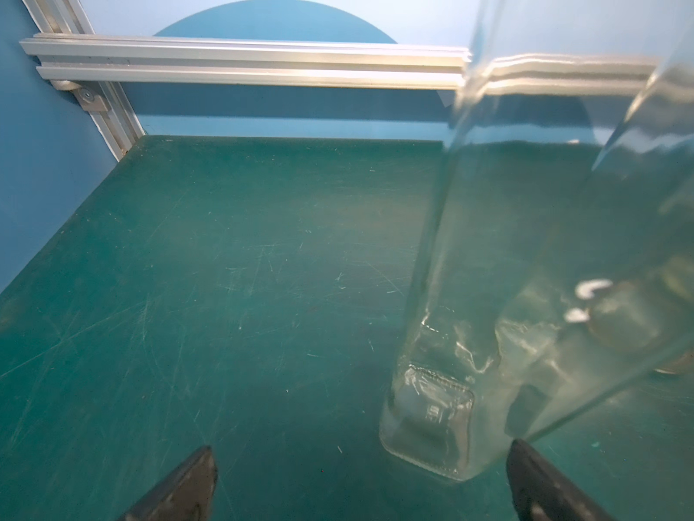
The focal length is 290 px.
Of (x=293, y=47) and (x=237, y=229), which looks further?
(x=293, y=47)

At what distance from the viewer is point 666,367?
0.578 ft

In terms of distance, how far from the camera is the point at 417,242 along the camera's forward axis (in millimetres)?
252

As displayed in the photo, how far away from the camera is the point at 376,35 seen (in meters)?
0.334

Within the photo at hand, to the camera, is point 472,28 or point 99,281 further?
point 472,28

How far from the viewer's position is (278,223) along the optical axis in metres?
0.267

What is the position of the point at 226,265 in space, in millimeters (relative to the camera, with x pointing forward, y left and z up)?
(235, 95, -5)

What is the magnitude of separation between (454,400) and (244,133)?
368mm

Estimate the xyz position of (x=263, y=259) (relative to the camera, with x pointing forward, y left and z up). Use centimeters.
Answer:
(23.9, 6.7, -0.1)

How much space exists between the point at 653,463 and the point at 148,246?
1.193ft

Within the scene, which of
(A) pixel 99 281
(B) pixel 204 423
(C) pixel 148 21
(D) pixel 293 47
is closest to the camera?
(B) pixel 204 423

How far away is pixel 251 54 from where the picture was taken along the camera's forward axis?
301mm

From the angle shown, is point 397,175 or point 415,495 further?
point 397,175

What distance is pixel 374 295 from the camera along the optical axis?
0.705 ft

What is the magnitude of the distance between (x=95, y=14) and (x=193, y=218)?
234 mm

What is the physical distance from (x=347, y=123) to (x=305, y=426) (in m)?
0.326

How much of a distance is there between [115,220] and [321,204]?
0.598ft

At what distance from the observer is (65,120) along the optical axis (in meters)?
0.331

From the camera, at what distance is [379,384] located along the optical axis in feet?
0.564

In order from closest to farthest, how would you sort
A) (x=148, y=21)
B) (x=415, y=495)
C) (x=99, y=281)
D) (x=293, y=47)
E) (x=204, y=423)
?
(x=415, y=495) < (x=204, y=423) < (x=99, y=281) < (x=293, y=47) < (x=148, y=21)

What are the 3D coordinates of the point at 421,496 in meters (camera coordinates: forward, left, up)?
(0.135, -0.037, -0.109)

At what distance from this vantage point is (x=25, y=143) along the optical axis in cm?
29.2

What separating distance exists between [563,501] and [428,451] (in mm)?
96
